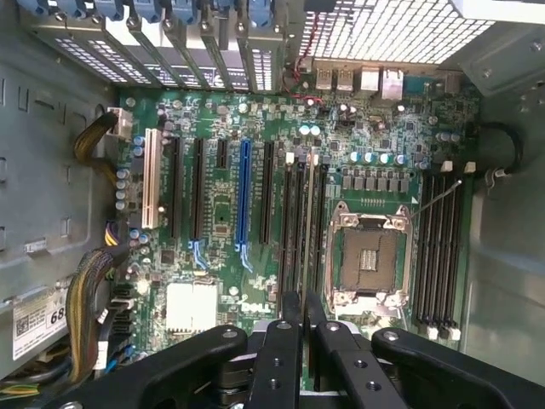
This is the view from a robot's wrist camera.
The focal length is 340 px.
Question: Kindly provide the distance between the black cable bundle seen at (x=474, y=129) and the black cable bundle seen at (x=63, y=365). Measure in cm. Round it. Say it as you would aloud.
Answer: thirty-eight centimetres

